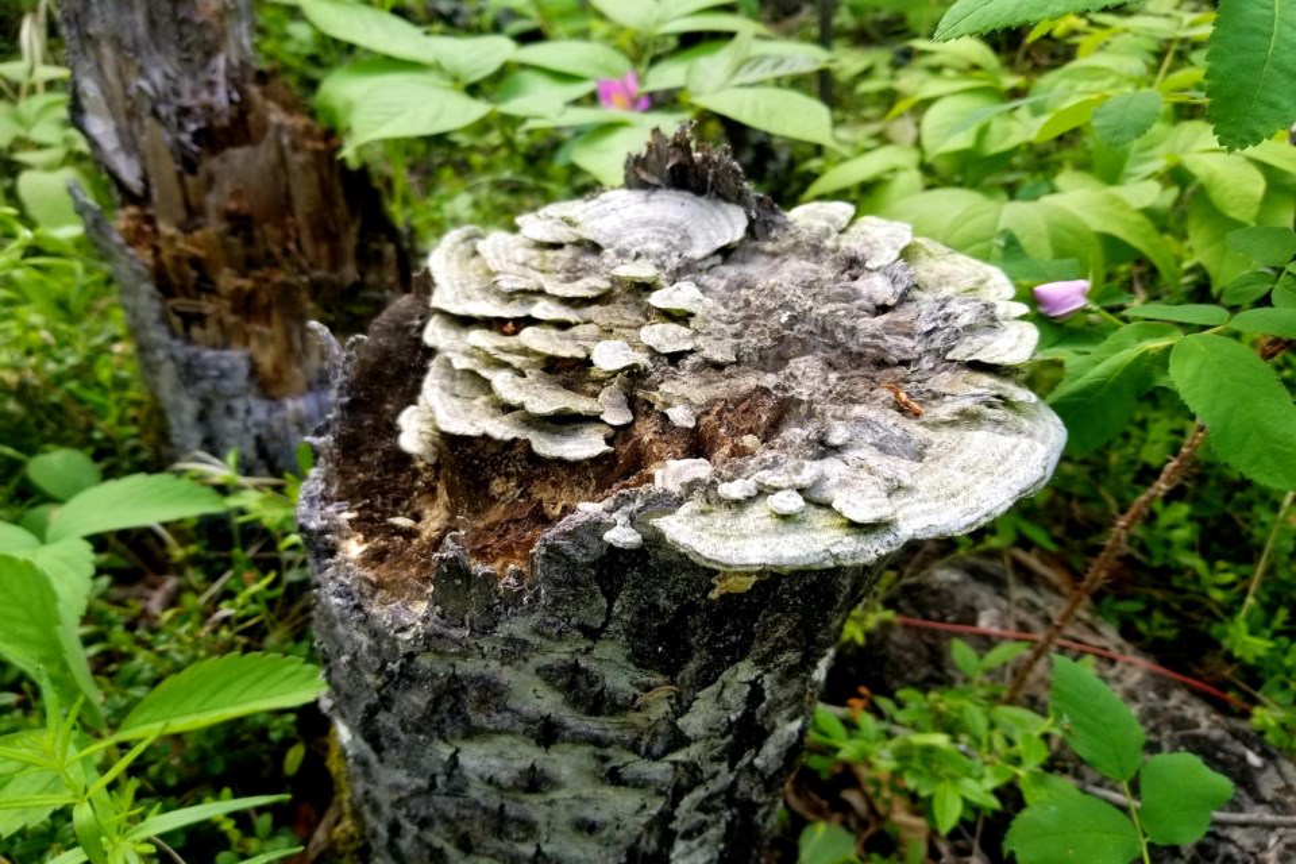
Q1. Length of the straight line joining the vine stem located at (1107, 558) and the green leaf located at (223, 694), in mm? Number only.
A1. 316

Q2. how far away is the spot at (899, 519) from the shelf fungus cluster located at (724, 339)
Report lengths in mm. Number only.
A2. 92

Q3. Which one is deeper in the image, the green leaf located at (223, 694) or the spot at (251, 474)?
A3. spot at (251, 474)

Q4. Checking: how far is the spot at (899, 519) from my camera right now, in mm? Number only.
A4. 281

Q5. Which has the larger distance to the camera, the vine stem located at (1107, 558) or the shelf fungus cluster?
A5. vine stem

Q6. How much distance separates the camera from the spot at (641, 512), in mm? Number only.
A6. 286

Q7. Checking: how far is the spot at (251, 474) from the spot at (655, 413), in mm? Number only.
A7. 329

